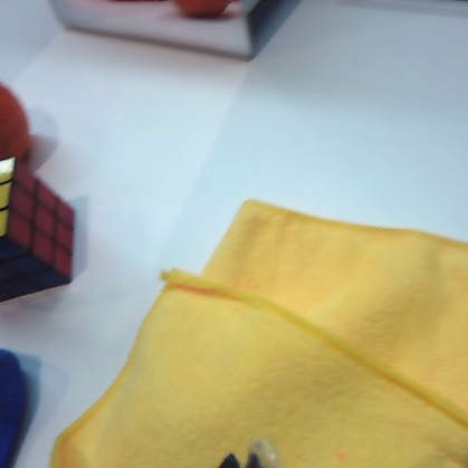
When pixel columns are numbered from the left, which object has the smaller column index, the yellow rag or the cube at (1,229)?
the cube
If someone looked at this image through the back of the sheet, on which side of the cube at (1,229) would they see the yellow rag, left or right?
left
